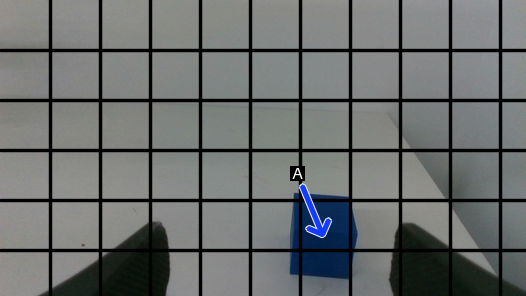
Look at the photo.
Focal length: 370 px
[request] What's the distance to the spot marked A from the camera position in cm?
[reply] 28.6 cm
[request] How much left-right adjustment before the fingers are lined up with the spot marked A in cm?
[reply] 4.0 cm right
